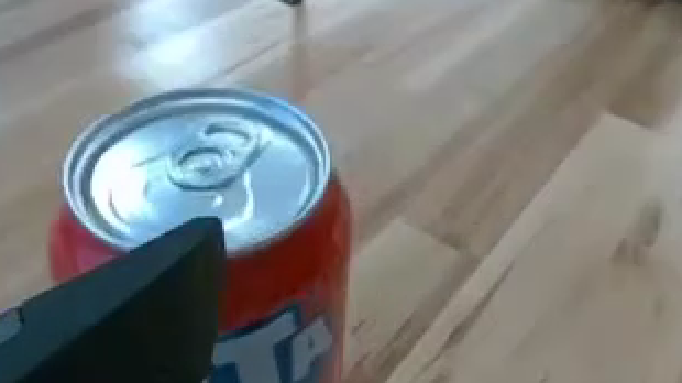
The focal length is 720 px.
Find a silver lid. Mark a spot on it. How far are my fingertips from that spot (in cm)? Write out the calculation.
Where the fingertips would meet: at (499, 253), depth ≈ 11.0 cm
Silver lid: at (205, 152), depth ≈ 15.5 cm
Forward = object depth - fingertip depth = 15.5 - 11.0 = 4.5 cm
Right of the fingertips ≈ -6.0 cm
Down from the fingertips ≈ -1.4 cm
Total distance = sqrt(forward^2 + right^2 + down^2) = sqrt(4.5^2 + (-6.0)^2 + (-1.4)^2) = 7.6 cm
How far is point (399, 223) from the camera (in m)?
0.319
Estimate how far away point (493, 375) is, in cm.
26.3
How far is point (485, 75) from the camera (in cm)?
42.0
